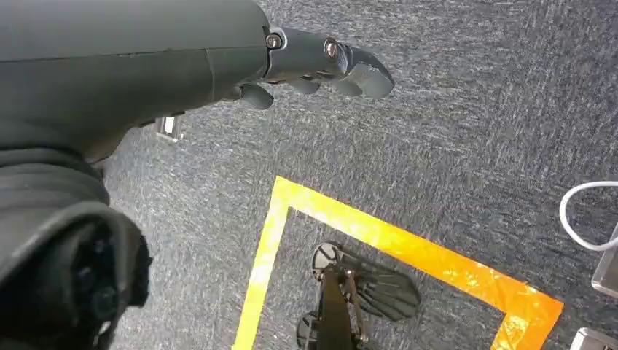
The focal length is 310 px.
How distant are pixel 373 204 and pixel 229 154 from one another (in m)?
0.359

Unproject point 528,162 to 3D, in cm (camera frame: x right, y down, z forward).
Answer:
(30.4, -1.9, 43.9)

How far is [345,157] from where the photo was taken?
0.576 metres

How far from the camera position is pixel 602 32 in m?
0.399

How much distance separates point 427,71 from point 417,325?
0.419 meters

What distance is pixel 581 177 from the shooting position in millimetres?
414

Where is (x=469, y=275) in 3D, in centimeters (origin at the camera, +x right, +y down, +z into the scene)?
(24.1, 15.4, 48.2)

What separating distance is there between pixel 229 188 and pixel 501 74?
22.42 inches

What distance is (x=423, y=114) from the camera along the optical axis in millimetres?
502

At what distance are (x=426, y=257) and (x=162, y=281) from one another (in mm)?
714

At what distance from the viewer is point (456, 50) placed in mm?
475

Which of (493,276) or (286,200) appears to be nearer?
(493,276)

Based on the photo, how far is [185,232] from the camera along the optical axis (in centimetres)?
80.4

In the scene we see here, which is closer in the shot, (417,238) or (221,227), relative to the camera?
(417,238)

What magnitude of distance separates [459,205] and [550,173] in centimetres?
12.6

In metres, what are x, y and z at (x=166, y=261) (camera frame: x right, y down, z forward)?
(-0.403, 0.231, 0.846)

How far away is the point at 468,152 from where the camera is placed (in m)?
0.474

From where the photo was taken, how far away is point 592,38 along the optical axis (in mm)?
403

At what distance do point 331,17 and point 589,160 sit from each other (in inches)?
18.22

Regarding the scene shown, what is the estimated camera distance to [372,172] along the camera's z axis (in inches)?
21.64
